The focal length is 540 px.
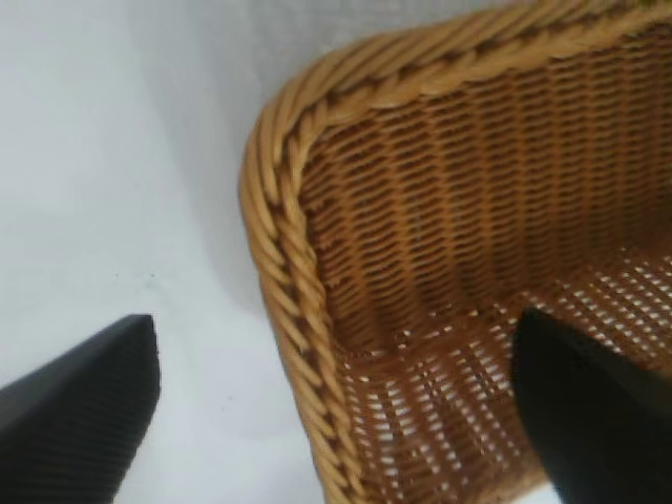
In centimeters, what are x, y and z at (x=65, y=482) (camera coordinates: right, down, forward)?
(-4.3, 3.8, 8.5)

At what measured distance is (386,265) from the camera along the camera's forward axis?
26.3cm

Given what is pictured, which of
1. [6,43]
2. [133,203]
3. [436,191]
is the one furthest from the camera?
[436,191]

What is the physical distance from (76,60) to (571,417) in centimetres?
19.2

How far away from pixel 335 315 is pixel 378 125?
93 millimetres

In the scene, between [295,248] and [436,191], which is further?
[436,191]

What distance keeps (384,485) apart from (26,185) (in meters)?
0.181

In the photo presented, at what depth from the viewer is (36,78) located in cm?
19.1

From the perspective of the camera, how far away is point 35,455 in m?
0.076

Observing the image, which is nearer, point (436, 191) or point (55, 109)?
point (55, 109)

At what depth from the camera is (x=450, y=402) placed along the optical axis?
0.265m

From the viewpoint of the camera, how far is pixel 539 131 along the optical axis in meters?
0.268

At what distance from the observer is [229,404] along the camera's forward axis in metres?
0.278

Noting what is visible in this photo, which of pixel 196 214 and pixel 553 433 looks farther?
pixel 196 214

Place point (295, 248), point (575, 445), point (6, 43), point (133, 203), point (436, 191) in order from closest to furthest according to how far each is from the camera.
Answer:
point (575, 445), point (295, 248), point (6, 43), point (133, 203), point (436, 191)

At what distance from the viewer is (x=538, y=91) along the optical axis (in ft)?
0.848

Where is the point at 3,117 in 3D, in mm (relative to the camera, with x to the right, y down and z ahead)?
(-118, -42, 191)

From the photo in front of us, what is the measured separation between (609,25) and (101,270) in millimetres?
205

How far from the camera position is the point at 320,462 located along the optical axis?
0.612 ft

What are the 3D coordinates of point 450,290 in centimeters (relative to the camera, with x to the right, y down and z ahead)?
(5.7, 2.8, 28.7)

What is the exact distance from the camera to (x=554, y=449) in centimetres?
10.6

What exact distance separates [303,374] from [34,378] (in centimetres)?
9.1

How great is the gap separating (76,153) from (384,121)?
0.409 ft
